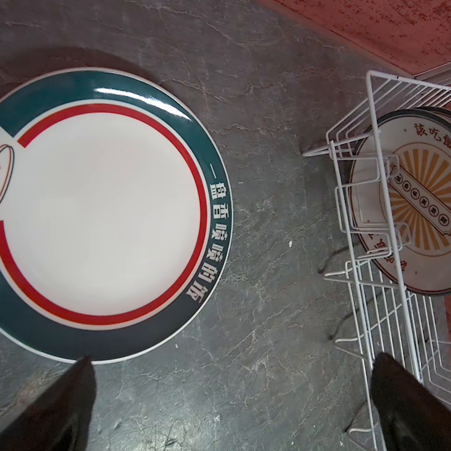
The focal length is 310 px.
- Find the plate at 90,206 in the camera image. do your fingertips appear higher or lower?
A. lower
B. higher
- A. lower
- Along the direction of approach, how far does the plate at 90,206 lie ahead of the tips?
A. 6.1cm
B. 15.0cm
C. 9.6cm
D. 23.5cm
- B. 15.0cm
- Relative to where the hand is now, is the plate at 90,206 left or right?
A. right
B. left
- B. left
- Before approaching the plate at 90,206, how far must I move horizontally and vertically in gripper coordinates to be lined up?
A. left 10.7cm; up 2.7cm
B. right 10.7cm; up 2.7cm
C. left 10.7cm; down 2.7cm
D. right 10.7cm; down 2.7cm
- C. left 10.7cm; down 2.7cm
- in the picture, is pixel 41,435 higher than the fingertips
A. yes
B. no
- B. no
